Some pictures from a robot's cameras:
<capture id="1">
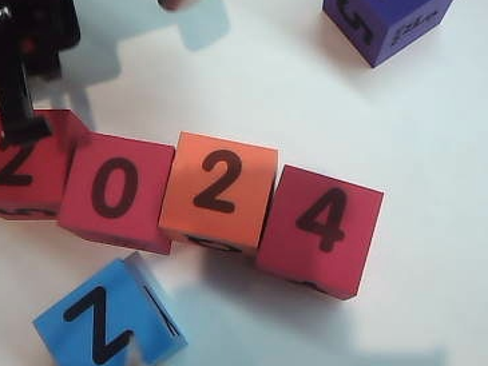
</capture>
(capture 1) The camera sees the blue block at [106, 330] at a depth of 286 mm.
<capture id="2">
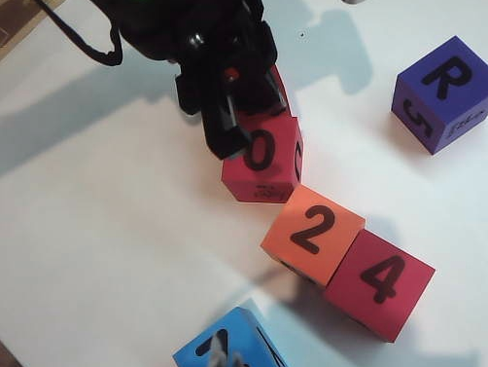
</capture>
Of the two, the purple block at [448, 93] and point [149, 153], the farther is point [149, 153].
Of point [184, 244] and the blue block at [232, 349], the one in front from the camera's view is the blue block at [232, 349].
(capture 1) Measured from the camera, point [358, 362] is 327 mm away.
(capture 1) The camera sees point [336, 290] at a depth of 290 mm.
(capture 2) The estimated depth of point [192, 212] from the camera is 361 mm.
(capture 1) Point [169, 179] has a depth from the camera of 301 mm.
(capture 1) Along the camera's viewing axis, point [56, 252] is 346 mm out.
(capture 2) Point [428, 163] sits 332 mm from the camera.
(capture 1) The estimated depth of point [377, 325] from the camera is 331 mm.
